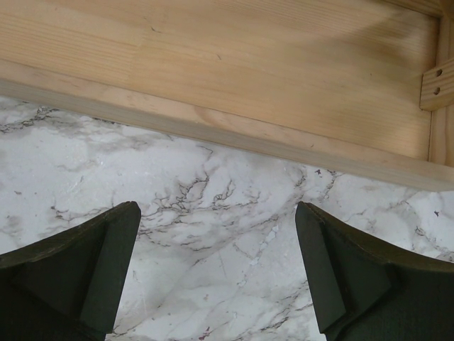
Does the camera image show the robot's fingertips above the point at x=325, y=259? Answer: Yes.
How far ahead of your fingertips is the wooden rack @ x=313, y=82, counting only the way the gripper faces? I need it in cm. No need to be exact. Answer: Approx. 20 centimetres.
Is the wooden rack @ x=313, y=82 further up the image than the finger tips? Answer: Yes.
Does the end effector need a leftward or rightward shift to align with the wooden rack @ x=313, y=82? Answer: Right.
